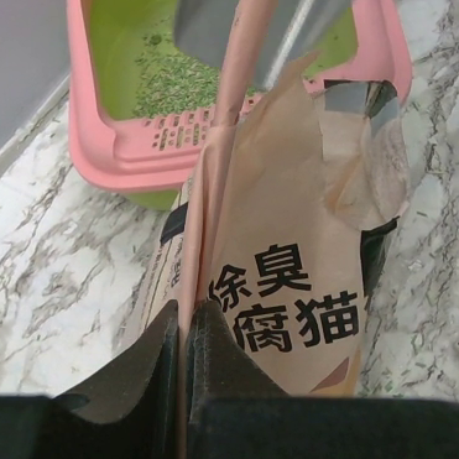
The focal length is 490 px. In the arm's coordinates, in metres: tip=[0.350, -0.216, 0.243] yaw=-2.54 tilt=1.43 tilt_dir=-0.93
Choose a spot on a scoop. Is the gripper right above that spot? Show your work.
Scoop: pixel (203, 10)
Going straight down, the gripper lands at: (190, 311)
Offset right in the image ~ 0.007 m
Offset up in the image ~ 0.137 m
Image right, in the arm's axes = (cos(yaw), sin(yaw)) = (cos(-2.54), sin(-2.54)) = (-0.824, -0.566)
Image up, in the arm's axes = (-sin(yaw), cos(yaw)) = (0.566, -0.824)
Move = offset right * image right + offset up * image up = 0.007 * (-0.824, -0.566) + 0.137 * (0.566, -0.824) = (0.072, -0.117) m
Goal = tip + move = (0.350, -0.216) + (0.072, -0.117) = (0.422, -0.333) m
Length of the move = sqrt(0.072**2 + (-0.117)**2) = 0.137 m
Lined up (within 0.02 m)? 0.137 >= 0.02, so no
